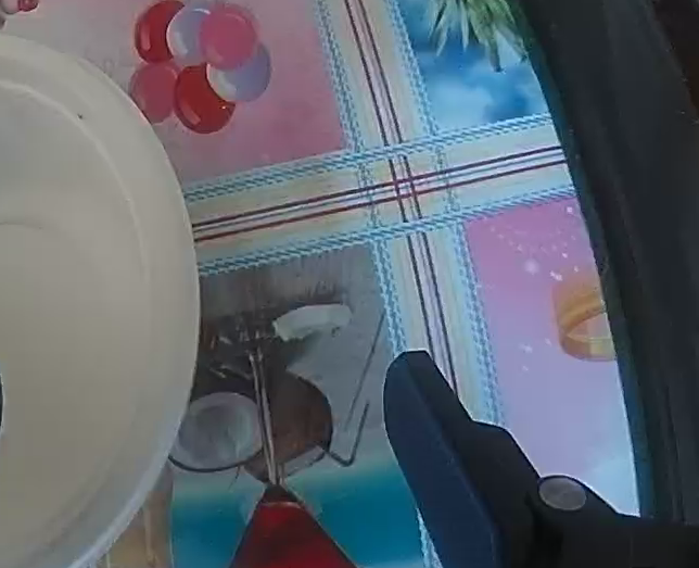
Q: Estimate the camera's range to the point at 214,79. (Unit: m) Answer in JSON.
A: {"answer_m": 0.169}
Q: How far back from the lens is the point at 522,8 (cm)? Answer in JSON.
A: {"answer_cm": 16.7}
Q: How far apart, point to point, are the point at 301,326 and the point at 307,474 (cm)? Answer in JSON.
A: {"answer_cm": 3.5}
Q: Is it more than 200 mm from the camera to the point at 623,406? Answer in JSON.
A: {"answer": false}
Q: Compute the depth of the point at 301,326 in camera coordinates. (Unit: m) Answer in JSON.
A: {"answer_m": 0.156}
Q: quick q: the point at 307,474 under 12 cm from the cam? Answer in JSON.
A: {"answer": false}
